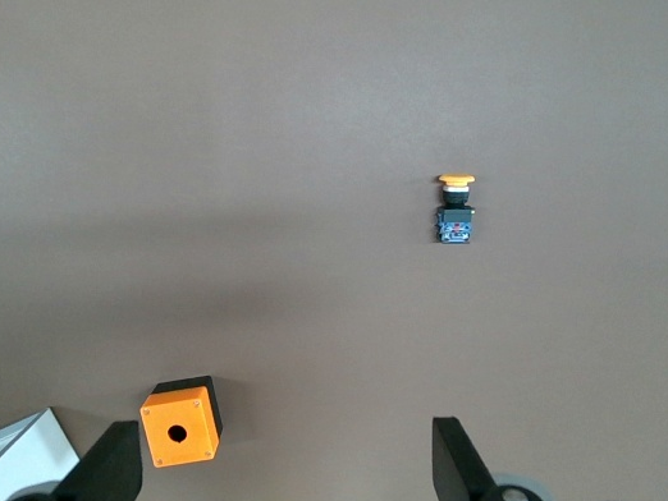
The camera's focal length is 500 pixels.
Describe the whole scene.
A plain grey-brown surface holds an orange and black box with a round hole in its face, and a small blue and black part with a yellow cap lies apart from it toward the upper right. Part of a white object shows at the lower left. Two dark gripper fingers reach in from the bottom edge.

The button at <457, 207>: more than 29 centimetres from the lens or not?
Yes.

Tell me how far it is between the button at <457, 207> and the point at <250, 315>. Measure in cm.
27.8 centimetres.

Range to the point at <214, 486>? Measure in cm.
64.7 centimetres.

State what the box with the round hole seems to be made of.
Hard plastic

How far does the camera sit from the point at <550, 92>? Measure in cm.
56.6 centimetres.

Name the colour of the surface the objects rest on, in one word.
Grey

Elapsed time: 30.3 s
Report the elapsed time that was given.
The elapsed time is 30.3 s.

